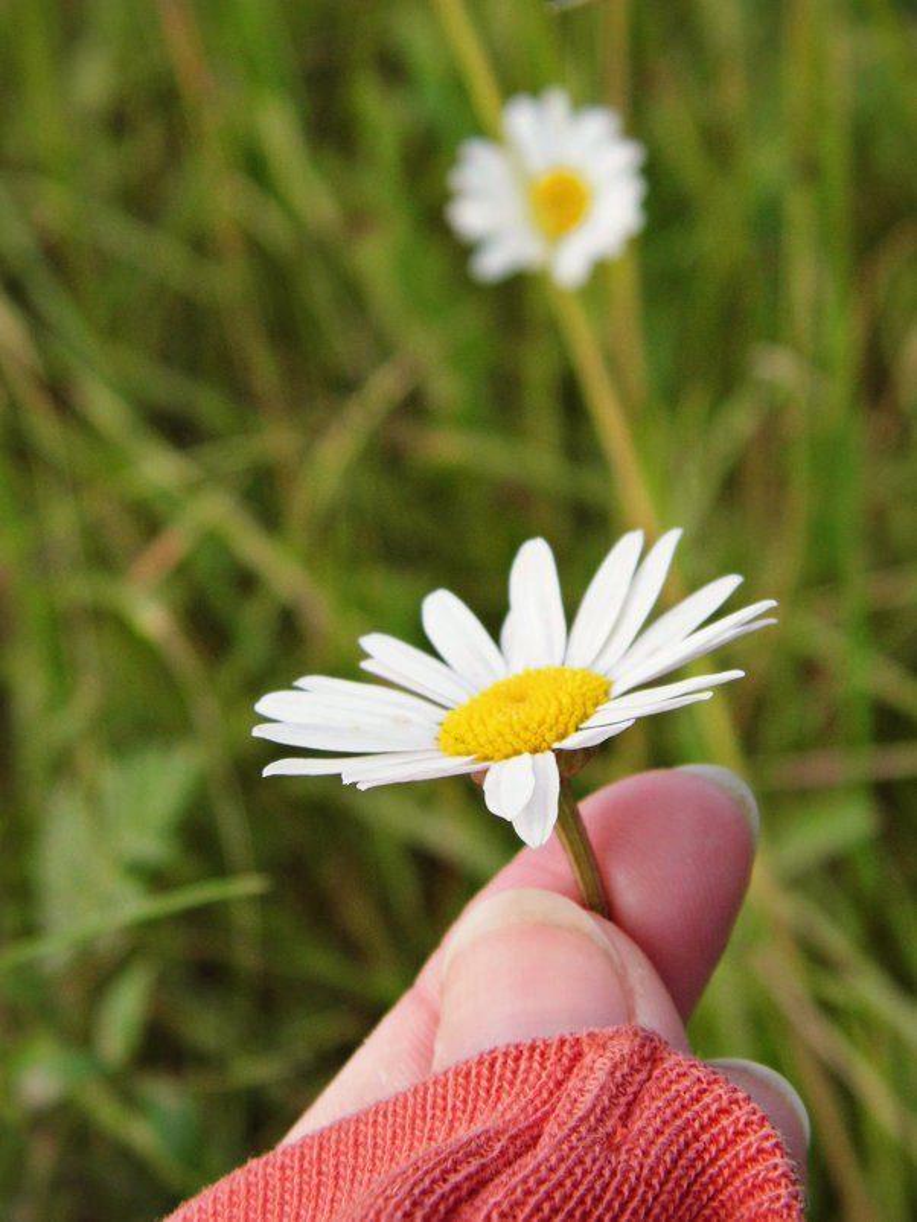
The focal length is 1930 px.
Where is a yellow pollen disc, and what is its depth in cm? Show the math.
Location: (523, 713)
Edge pixels: (439, 744), (610, 683)
Size in pixels = √((610 - 439)² + (744 - 683)²) = 182 px
True size ≈ 1.6 cm
Depth = focal length · true size / size in pixels = 1930 · 1.6 / 182 = 17.0 cm
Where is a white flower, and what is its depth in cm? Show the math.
Location: (514, 681)
Edge pixels: (267, 768), (774, 604)
Size in pixels = √((774 - 267)² + (768 - 604)²) = 533 px
True size ≈ 4.8 cm
Depth = focal length · true size / size in pixels = 1930 · 4.8 / 533 = 17.4 cm
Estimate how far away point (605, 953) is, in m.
0.168
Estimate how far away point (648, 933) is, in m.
0.180
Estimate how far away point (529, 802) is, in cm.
15.3
